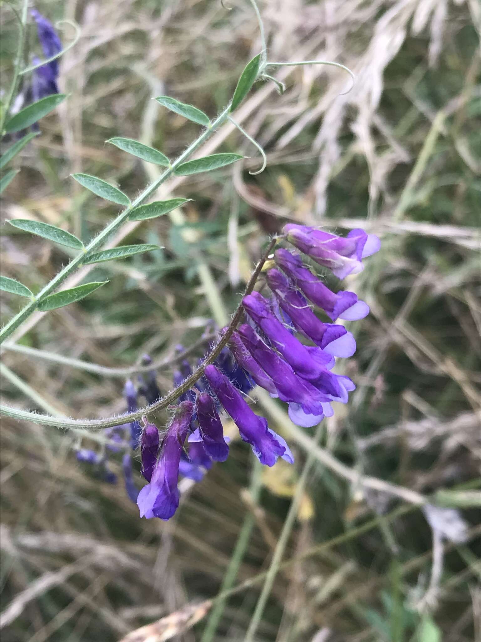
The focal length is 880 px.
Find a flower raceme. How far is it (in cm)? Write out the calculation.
Position in the image: (252, 368)
Edges: (137, 501), (375, 237)
Size in the image = sqrt((375 - 137)^2 + (501 - 237)^2) = 355 px
Physical size: about 4.6 cm
Depth = focal length * physical size / size in the image = 880 * 4.6 / 355 = 11.4 cm
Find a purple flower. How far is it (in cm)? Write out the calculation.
Position in the image: (167, 469)
Edges: (152, 517), (187, 401)
Size in the image = sqrt((187 - 152)^2 + (517 - 401)^2) = 121 px
Physical size: about 1.5 cm
Depth = focal length * physical size / size in the image = 880 * 1.5 / 121 = 10.9 cm
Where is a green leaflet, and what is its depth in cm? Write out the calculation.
Position in the image: (118, 253)
Edges: (83, 260), (159, 245)
Size in the image = sqrt((159 - 83)^2 + (260 - 245)^2) = 77 px
Physical size: about 1.0 cm
Depth = focal length * physical size / size in the image = 880 * 1.0 / 77 = 11.4 cm
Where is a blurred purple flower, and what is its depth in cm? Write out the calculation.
Position in the image: (47, 41)
Edges: (36, 9), (57, 92)
Size in the image = sqrt((57 - 36)^2 + (92 - 9)^2) = 86 px
Physical size: about 1.6 cm
Depth = focal length * physical size / size in the image = 880 * 1.6 / 86 = 16.4 cm
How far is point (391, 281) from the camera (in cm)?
20.9
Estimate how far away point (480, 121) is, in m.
0.215
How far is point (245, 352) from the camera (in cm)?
11.5
